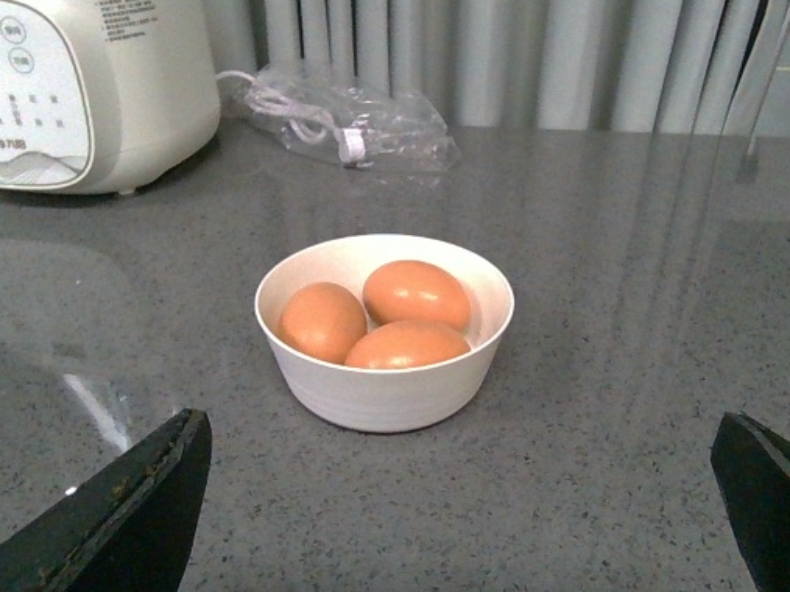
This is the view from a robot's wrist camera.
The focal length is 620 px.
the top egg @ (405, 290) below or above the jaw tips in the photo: above
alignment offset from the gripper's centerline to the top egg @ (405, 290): left: 1cm and down: 8cm
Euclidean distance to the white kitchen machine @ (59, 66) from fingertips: 43cm
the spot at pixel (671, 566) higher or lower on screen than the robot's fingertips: lower
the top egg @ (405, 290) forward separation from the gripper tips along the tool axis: 19cm
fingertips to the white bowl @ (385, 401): 15cm
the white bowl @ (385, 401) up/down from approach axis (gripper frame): down: 9cm
